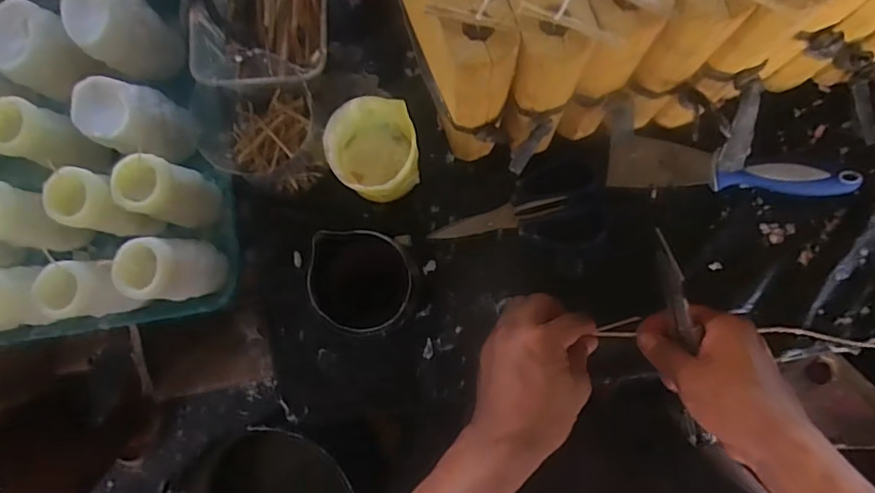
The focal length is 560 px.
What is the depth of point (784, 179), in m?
0.49
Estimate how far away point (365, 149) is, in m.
0.46
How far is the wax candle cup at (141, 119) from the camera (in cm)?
55.3
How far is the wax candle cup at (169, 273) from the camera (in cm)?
52.2
